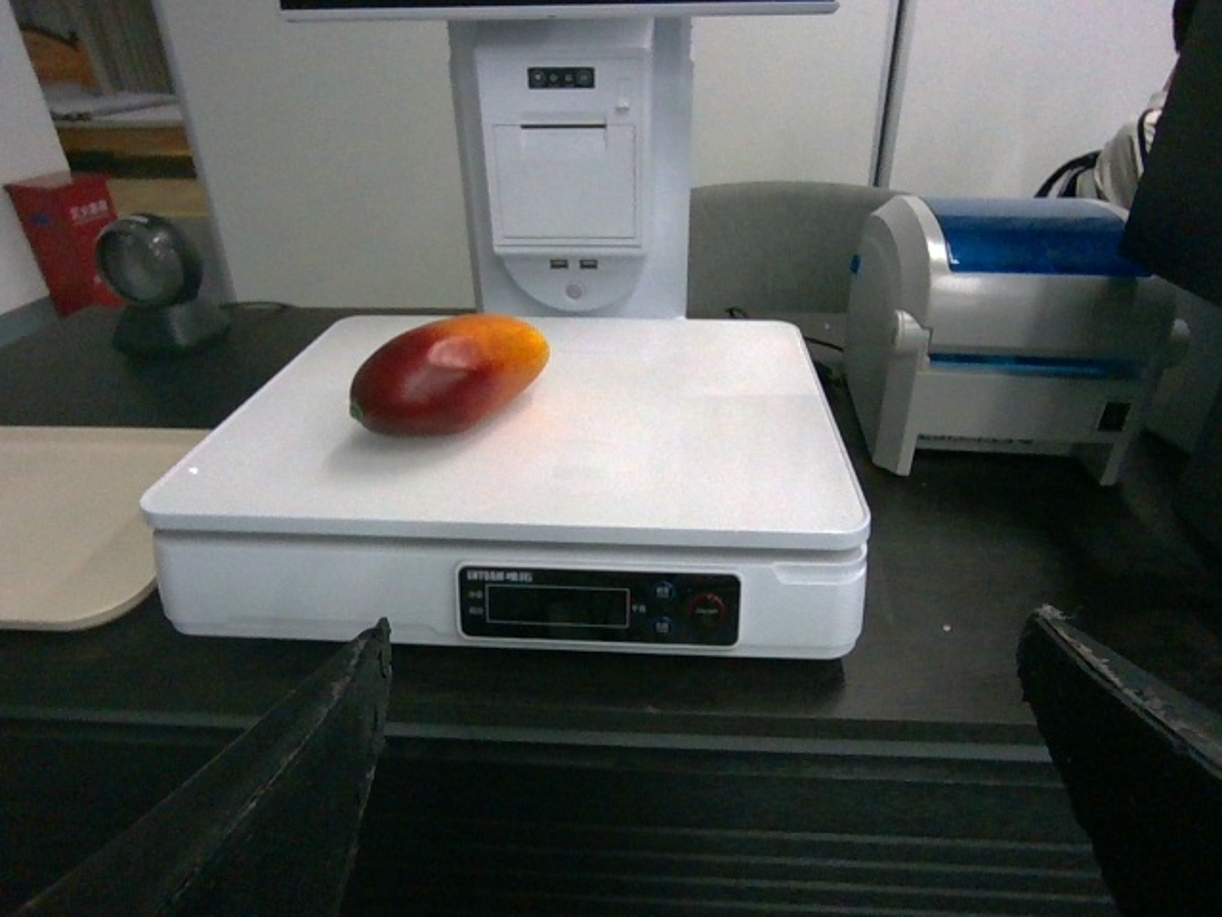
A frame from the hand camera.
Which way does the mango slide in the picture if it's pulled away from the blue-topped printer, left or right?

Left.

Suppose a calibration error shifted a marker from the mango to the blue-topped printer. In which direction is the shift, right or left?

Right.

